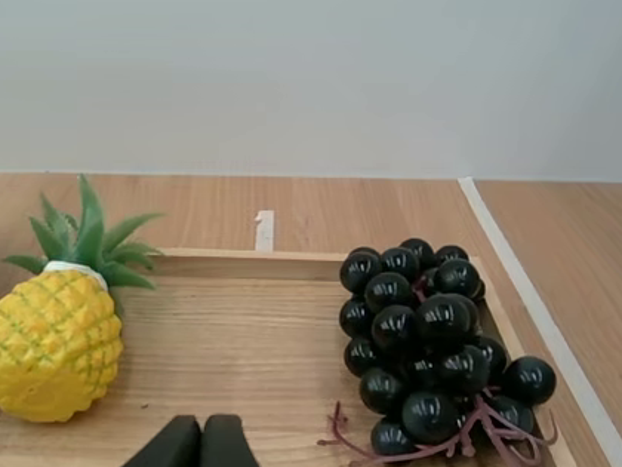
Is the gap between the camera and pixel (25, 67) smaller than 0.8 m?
yes
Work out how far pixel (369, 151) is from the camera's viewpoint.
approximately 0.474 m
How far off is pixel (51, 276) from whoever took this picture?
approximately 0.246 m
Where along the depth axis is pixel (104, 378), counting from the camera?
approximately 0.234 m
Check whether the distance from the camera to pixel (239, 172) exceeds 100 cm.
no
